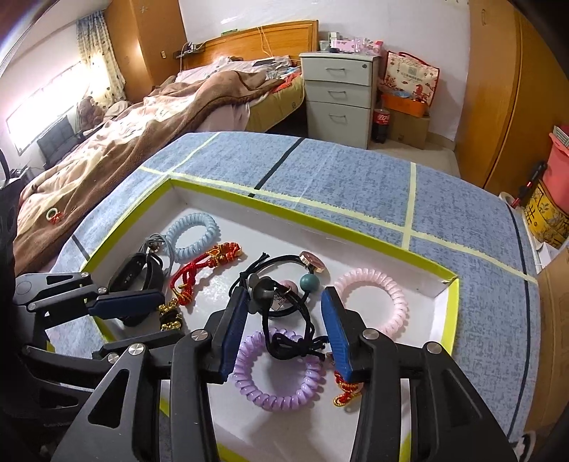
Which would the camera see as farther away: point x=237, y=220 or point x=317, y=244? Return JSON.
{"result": "point x=237, y=220"}
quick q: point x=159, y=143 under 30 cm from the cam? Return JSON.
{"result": false}
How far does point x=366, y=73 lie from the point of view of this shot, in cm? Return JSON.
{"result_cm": 81.0}
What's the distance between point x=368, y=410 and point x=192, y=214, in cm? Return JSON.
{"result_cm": 20.8}
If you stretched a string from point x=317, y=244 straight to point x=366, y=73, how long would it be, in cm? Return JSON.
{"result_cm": 112.9}
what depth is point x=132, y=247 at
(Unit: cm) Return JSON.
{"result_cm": 19.2}
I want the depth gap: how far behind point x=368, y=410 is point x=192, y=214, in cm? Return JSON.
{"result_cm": 15.9}
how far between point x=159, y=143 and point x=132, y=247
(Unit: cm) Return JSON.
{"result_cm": 53.3}
